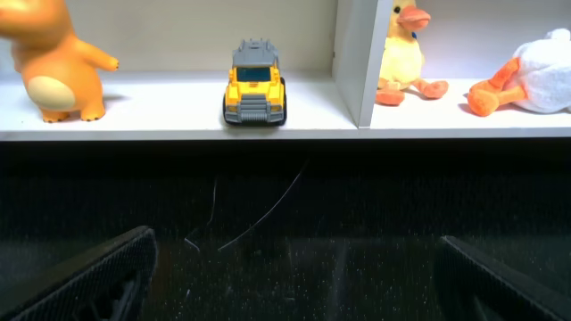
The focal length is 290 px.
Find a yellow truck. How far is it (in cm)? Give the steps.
Pixel: (254, 103)
Endpoints: (228, 82), (284, 82)
Apparent span = 284 - 228 = 56 px
Real span ~ 5.4 cm
Distance from the camera = focal length * real span / apparent span = 290 * 5.4 / 56 = 28.0 cm
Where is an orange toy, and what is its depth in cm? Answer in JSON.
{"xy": [58, 61], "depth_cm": 27.1}
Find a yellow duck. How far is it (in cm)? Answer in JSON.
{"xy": [403, 58], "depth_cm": 33.7}
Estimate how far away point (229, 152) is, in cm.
42.8
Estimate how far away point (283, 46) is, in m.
0.430
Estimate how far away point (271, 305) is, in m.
0.235
